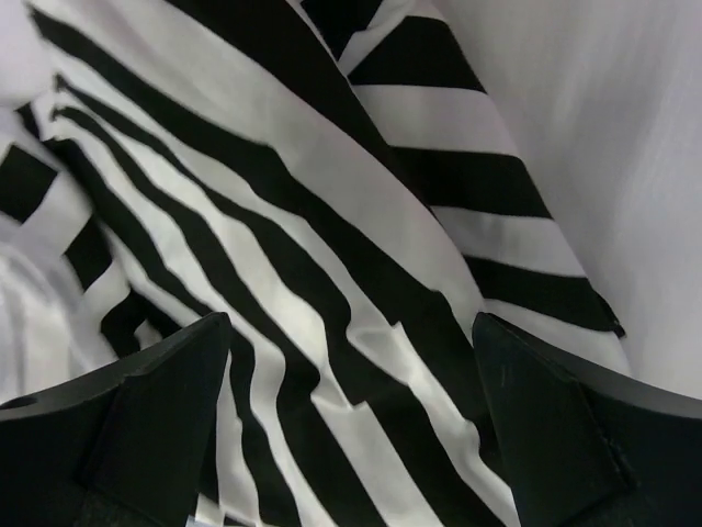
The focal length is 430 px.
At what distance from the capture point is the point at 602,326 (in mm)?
152

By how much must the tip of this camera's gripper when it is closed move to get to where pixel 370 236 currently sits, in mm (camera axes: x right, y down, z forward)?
(6, -29, -23)

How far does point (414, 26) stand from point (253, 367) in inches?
6.00

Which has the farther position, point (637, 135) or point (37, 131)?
point (37, 131)

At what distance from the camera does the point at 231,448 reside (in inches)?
8.02

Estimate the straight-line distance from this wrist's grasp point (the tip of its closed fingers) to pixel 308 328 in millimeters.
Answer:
30

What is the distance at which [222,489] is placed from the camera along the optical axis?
0.655ft

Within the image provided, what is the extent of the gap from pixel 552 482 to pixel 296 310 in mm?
107

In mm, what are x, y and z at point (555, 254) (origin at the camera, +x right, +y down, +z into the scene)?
(68, -5, 145)

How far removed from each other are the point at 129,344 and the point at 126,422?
0.150 m

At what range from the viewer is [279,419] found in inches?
7.30

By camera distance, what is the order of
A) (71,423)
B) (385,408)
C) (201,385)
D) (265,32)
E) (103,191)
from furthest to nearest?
1. (103,191)
2. (385,408)
3. (201,385)
4. (265,32)
5. (71,423)

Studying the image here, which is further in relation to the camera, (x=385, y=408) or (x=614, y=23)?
(x=385, y=408)

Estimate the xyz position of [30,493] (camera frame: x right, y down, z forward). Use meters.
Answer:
(-0.046, 0.032, 0.060)

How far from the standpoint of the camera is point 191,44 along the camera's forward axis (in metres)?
0.094

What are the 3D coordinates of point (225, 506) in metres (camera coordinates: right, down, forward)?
(-0.060, 0.111, 0.198)

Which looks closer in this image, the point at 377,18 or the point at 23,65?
the point at 377,18

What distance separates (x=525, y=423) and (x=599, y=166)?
96 mm

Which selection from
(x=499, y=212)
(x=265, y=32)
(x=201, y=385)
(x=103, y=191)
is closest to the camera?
(x=265, y=32)

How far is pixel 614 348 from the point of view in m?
0.155

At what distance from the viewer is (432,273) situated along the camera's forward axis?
0.432 ft

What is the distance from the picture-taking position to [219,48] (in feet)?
0.309

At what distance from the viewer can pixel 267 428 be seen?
192 millimetres

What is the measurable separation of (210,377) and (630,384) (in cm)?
10.9

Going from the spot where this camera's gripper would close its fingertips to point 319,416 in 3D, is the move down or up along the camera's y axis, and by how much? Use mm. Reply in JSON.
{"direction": "down", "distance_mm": 42}

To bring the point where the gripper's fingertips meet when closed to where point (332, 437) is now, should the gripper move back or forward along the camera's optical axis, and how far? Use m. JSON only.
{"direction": "forward", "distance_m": 0.028}

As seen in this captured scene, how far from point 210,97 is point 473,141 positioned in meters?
0.081
